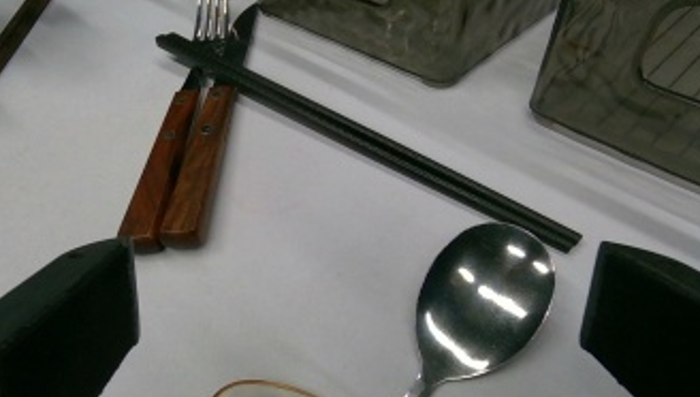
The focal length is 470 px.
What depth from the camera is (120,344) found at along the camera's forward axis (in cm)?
7.1

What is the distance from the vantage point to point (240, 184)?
0.642ft

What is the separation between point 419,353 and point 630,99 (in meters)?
0.122

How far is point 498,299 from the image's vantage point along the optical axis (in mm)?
140

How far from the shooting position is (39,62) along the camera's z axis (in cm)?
28.1

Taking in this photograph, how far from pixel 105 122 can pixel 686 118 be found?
0.250 m

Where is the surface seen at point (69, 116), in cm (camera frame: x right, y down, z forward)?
(-15.1, -4.4, 23.8)

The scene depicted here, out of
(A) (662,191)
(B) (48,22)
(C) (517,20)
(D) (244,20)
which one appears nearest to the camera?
(A) (662,191)

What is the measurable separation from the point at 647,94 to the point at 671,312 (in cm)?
12.5

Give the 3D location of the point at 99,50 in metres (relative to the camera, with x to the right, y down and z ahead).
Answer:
(-0.160, -0.095, 0.286)

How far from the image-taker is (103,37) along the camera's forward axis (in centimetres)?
29.7

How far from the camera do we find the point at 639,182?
185 millimetres

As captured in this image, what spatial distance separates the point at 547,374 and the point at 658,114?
0.104 metres

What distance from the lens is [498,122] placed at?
8.41 inches

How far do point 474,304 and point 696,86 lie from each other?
0.526 feet

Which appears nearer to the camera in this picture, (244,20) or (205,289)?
(205,289)

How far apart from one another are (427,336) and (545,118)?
122 mm

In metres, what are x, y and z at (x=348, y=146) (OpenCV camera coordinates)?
(-0.001, -0.023, 0.207)

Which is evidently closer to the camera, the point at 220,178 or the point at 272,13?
the point at 220,178

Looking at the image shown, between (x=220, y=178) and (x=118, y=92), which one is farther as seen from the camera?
(x=118, y=92)

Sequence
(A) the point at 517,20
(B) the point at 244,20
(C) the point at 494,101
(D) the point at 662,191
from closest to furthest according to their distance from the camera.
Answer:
1. (D) the point at 662,191
2. (C) the point at 494,101
3. (A) the point at 517,20
4. (B) the point at 244,20

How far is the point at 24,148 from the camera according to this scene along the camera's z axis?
22.3cm

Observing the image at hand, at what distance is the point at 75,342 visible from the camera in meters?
0.059
